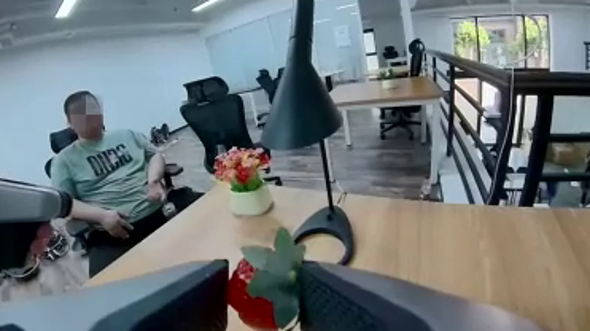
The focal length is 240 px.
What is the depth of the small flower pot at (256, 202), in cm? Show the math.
Real span ≈ 12.1 cm
Edge pixels: (230, 207), (270, 196)
Span in the image = √((270 − 230)² + (207 − 196)²) = 41 px
Depth = focal length × real span / span in the image = 240 × 12.1 / 41 = 70.8 cm
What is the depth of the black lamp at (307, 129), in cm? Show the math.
Real span ≈ 12.4 cm
Edge pixels: (262, 134), (340, 126)
Span in the image = √((340 − 262)² + (134 − 126)²) = 78 px
Depth = focal length × real span / span in the image = 240 × 12.4 / 78 = 38.2 cm
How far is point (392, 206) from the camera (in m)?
0.572
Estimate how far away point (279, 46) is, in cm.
535.7
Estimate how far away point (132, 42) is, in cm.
504.3
